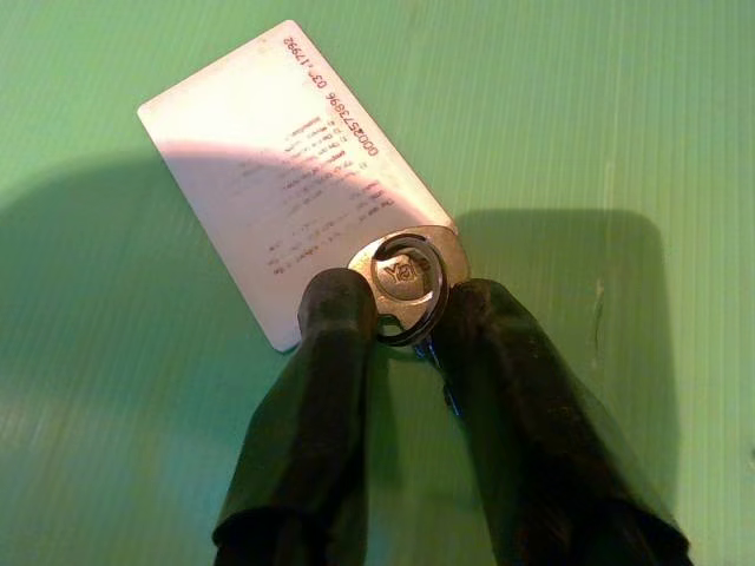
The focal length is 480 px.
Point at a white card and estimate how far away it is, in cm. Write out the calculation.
Position in the image: (289, 176)
Endpoints: (208, 232), (368, 116)
Span in pixels = sqrt((368 - 208)**2 + (232 - 116)**2) = 198 px
Real span ~ 5.0 cm
Depth = focal length * real span / span in pixels = 480 * 5.0 / 198 = 12.1 cm
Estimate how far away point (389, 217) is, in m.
0.111
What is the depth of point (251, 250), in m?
0.115
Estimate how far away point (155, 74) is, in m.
0.137
